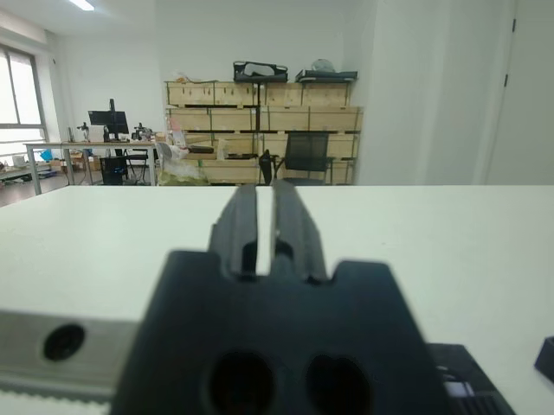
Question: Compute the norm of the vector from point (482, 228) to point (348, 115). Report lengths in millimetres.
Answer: About 2408 millimetres.

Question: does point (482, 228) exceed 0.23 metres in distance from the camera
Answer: Yes.

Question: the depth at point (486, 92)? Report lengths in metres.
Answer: About 2.25 metres.

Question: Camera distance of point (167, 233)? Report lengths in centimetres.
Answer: About 34 centimetres.

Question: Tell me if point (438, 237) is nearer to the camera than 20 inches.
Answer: Yes.

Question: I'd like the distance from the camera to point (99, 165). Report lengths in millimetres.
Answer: About 3864 millimetres.

